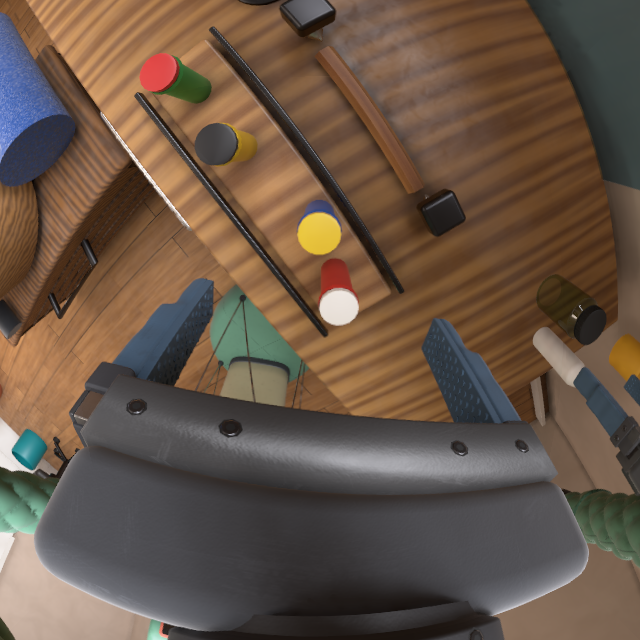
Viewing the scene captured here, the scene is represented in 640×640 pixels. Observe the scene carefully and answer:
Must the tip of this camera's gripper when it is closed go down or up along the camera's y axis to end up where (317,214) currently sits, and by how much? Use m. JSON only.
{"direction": "up", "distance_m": 0.112}

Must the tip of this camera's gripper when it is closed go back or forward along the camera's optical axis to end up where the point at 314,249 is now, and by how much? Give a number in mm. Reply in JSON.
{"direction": "forward", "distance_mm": 188}

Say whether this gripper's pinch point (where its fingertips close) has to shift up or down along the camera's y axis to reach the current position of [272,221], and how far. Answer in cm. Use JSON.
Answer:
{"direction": "up", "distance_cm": 14.7}

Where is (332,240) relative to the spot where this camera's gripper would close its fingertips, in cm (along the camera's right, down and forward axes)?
(1.2, -8.6, 18.2)

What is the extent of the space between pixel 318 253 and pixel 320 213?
0.05 m

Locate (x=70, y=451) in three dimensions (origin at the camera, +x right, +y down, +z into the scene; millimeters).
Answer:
(-2674, 1409, 2354)

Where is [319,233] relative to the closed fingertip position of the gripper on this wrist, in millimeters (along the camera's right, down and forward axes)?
(-3, -93, 178)

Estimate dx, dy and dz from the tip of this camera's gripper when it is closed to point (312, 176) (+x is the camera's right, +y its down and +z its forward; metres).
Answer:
(-0.013, -0.206, 0.264)

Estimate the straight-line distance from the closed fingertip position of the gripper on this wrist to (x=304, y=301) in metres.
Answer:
0.36

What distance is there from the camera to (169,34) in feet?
1.01

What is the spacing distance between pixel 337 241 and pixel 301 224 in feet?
0.14

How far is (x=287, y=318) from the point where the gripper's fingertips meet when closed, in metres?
0.42

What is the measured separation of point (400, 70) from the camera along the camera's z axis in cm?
35.6

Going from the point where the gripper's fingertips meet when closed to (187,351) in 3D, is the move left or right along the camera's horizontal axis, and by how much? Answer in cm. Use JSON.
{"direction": "left", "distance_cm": 5.5}

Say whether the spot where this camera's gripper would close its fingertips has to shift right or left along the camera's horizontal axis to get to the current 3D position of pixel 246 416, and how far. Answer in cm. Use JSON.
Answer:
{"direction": "left", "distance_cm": 1.7}

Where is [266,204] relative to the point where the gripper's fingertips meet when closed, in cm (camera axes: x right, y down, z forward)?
(-8.2, -17.1, 28.4)

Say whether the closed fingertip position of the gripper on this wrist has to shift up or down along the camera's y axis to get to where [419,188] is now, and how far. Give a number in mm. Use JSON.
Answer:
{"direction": "up", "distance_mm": 198}

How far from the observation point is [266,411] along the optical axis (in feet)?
0.21

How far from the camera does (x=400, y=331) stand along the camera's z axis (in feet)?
1.93

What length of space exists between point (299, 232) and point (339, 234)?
44 millimetres
